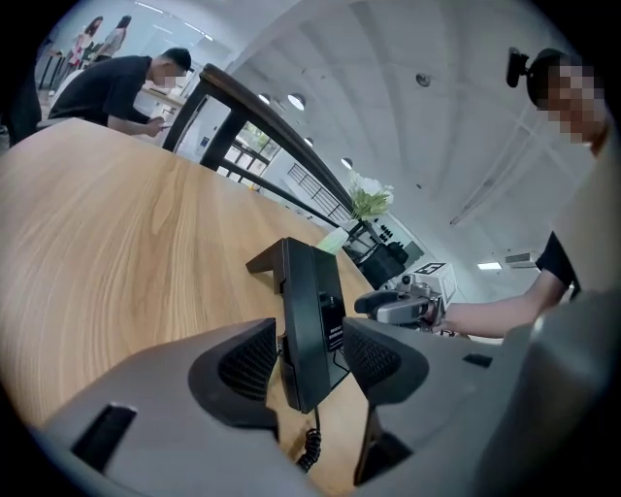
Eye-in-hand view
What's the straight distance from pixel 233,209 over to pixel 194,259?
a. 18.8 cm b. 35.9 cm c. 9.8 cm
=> a.
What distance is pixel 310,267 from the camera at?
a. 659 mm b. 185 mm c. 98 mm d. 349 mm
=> b.
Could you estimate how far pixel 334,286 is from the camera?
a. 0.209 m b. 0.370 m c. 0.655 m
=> a.
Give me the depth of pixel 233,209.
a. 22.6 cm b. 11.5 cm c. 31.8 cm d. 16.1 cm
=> c.
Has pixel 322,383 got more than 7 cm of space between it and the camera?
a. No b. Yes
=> b.
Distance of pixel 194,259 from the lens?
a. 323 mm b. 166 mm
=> b.
